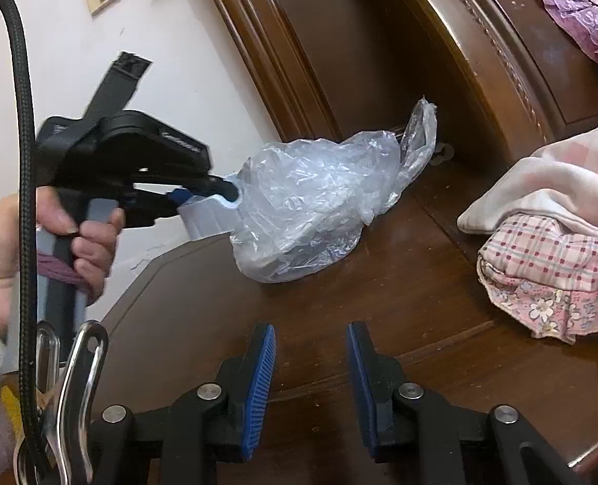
How far away from the viewer does the spot at pixel (421, 199) sit? Answer in inches. Roughly is fine. Number only.

10

The spot at pixel (312, 41) vs the spot at pixel (399, 234): is the first one nearer the camera? (Y/N)

N.

camera to the spot at pixel (129, 25) distance pls
Answer in inches. Roughly is fine. Number only.

13

